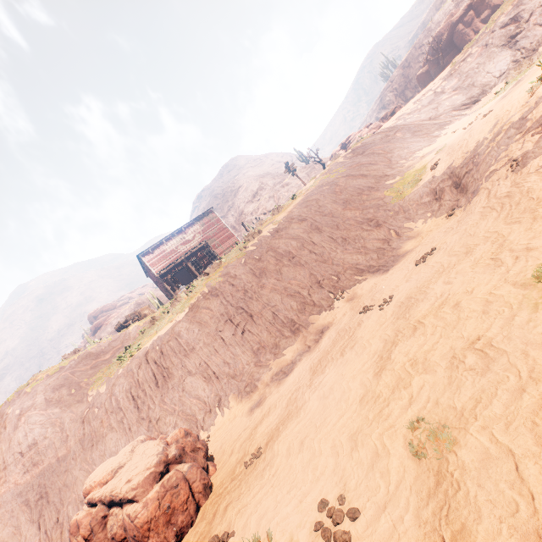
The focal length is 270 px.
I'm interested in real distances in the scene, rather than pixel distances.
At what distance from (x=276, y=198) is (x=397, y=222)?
36.1 m

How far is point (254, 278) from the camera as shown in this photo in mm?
13953

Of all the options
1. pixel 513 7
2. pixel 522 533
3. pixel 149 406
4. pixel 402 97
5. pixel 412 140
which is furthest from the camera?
pixel 402 97

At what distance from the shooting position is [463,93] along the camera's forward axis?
2452cm

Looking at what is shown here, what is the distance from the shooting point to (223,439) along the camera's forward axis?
28.7ft

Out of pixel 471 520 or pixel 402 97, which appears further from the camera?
pixel 402 97

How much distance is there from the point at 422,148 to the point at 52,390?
2599 cm

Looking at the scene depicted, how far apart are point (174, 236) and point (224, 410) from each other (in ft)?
79.3

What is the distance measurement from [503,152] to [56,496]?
20623 mm

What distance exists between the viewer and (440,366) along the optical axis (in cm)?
414

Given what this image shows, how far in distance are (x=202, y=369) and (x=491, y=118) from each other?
1497cm

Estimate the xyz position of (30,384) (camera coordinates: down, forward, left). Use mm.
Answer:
(7112, 17047, 15156)

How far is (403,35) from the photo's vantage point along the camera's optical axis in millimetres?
78500

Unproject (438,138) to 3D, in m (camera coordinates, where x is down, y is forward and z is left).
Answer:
(-8.16, 16.69, -10.30)

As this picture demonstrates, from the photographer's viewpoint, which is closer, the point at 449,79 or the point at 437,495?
the point at 437,495

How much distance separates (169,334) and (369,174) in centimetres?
1516

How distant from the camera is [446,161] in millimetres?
11734

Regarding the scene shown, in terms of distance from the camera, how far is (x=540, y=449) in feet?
7.88

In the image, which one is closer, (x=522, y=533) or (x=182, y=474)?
(x=522, y=533)

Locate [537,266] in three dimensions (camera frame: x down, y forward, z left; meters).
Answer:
(-0.08, 4.39, -4.32)

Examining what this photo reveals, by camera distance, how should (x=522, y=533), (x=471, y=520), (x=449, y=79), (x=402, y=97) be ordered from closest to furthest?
(x=522, y=533) < (x=471, y=520) < (x=449, y=79) < (x=402, y=97)

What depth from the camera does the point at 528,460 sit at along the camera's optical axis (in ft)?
7.79

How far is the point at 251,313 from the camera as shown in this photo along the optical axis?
1284 cm
